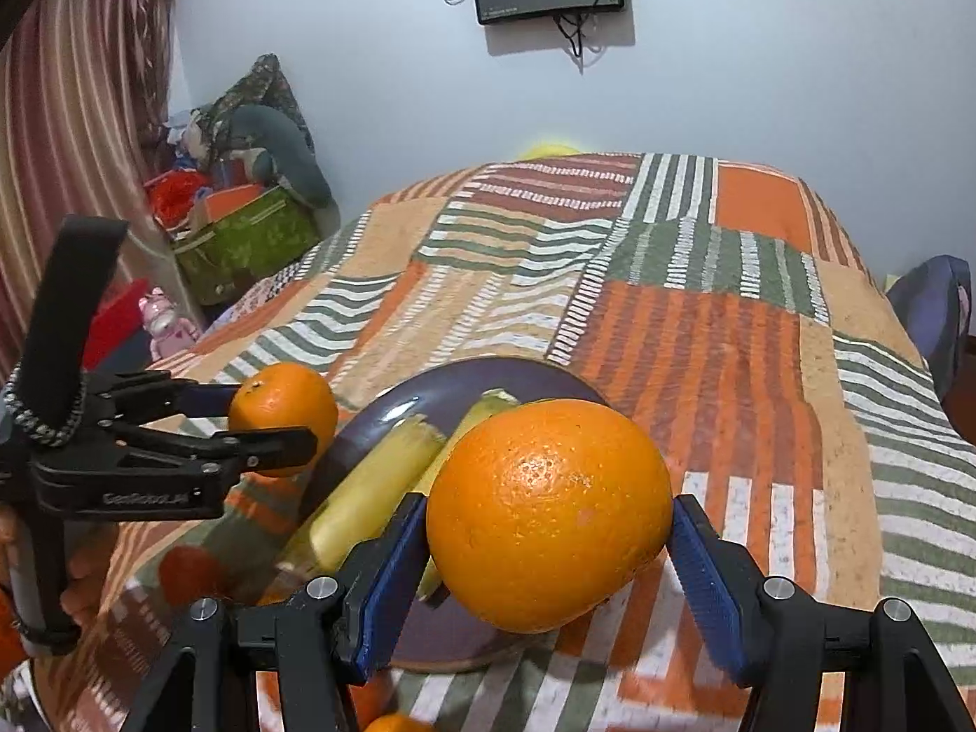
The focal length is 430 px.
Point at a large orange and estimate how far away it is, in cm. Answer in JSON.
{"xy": [549, 502], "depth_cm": 9.3}
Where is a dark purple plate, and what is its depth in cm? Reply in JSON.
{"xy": [444, 638], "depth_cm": 16.3}
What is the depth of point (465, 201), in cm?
46.4
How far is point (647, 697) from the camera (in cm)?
13.7
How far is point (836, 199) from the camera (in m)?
0.954
